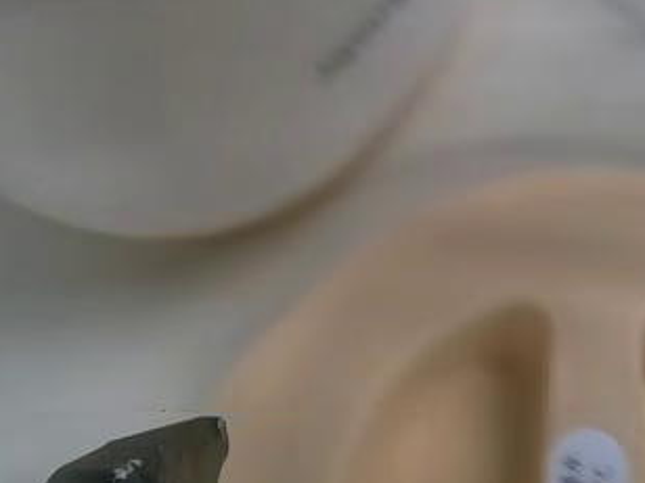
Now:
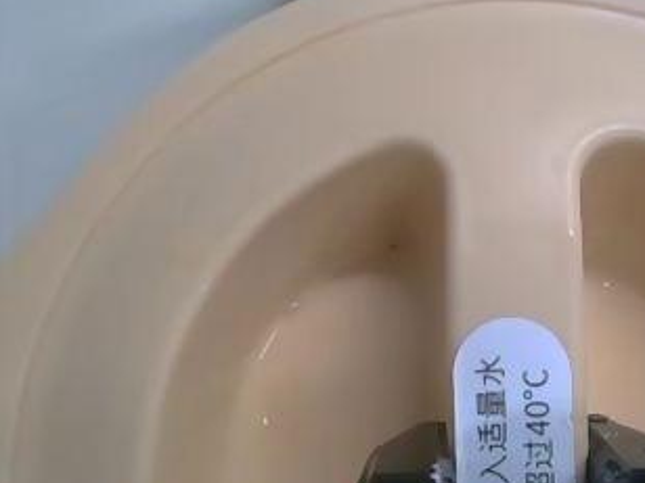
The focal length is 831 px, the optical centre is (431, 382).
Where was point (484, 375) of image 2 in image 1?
moved
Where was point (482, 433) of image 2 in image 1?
moved
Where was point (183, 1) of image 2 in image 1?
out of view
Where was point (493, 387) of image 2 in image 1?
moved
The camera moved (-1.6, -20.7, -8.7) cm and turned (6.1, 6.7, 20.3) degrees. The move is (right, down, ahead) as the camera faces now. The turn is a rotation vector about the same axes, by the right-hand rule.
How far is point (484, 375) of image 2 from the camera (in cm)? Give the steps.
In image 1: it moved, so can't triangulate
Estimated depth ≈ 9.4 cm
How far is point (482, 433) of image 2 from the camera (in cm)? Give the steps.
In image 1: it moved, so can't triangulate
Estimated depth ≈ 9.2 cm
